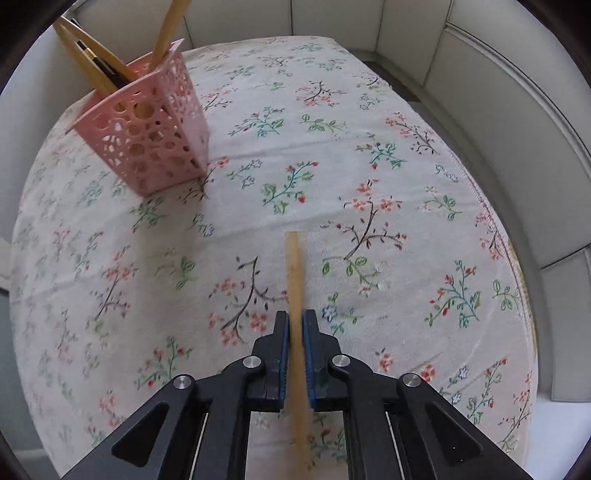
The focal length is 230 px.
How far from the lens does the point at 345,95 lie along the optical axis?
0.19 meters

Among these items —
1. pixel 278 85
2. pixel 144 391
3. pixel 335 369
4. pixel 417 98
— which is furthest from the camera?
pixel 417 98

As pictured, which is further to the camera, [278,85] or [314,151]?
[278,85]

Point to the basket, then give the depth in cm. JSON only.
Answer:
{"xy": [148, 137], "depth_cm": 10.6}

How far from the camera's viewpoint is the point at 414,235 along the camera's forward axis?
13.8cm

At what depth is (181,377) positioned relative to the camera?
0.07 meters

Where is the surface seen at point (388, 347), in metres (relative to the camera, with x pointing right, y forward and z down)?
(0.053, 0.117, 0.050)

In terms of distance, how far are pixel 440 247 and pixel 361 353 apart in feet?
0.29

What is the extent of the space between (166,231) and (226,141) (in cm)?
9.2

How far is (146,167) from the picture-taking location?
130 millimetres

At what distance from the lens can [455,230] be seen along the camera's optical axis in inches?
5.39

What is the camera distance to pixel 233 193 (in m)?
0.15

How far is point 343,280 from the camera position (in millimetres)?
131

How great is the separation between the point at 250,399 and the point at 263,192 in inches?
5.06

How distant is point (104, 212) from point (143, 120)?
119 millimetres

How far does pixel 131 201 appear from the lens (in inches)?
6.24

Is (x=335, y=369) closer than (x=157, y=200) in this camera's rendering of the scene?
Yes

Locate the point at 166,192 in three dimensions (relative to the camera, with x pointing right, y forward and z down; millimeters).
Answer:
(-107, 159, -55)
